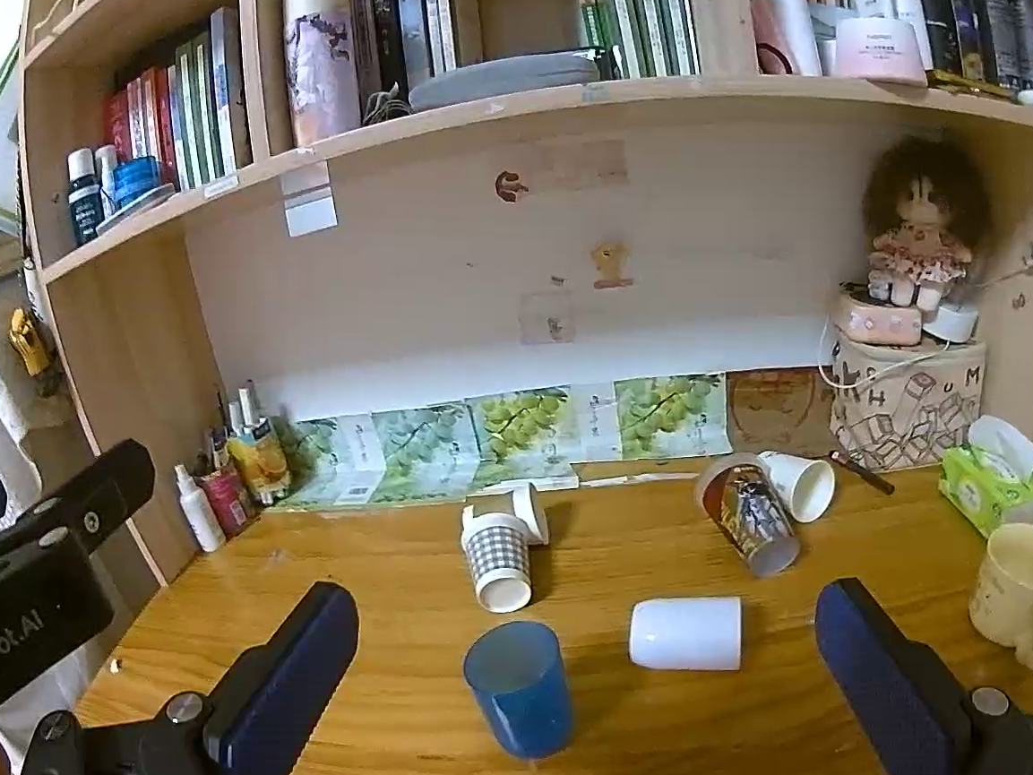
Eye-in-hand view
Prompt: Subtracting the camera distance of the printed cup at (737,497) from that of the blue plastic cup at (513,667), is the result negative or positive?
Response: Negative.

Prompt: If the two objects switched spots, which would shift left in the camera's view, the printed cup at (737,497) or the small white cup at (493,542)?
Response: The printed cup.

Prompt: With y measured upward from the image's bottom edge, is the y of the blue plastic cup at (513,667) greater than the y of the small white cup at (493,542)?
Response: No.

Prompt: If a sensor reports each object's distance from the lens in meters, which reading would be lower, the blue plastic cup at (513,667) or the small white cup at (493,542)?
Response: The blue plastic cup.

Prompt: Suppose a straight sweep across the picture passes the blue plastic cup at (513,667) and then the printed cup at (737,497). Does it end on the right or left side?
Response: Right.

